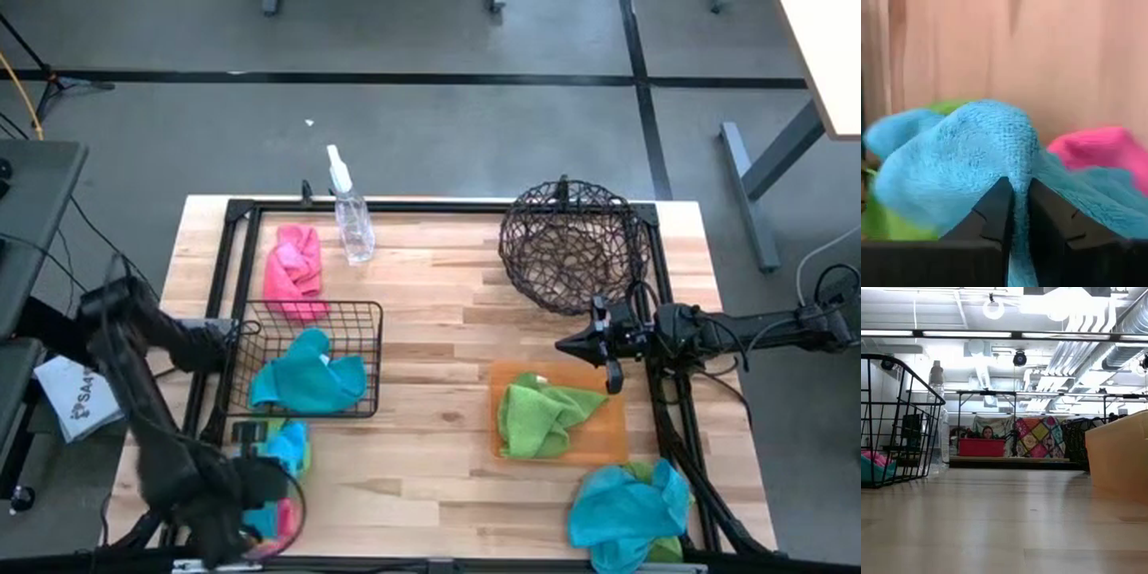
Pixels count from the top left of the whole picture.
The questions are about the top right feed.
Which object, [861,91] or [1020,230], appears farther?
[861,91]

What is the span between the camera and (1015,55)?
0.222 m

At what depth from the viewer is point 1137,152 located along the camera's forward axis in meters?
0.210

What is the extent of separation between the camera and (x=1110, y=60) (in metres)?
0.219

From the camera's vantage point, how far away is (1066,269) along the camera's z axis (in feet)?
0.196

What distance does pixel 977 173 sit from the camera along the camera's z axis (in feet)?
0.354

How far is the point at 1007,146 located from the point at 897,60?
0.176 metres

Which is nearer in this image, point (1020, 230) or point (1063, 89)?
point (1020, 230)

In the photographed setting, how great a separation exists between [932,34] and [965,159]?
156mm

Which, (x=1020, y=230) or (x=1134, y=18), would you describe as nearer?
(x=1020, y=230)

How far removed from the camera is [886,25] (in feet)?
0.731

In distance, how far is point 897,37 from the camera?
224 mm

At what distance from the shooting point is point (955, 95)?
228 millimetres

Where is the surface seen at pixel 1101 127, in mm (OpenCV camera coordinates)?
(84, -14, 227)

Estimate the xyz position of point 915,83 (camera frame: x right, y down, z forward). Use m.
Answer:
(-0.080, -0.054, 0.228)

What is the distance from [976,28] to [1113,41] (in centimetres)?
11.6

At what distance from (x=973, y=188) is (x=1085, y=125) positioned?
150 millimetres
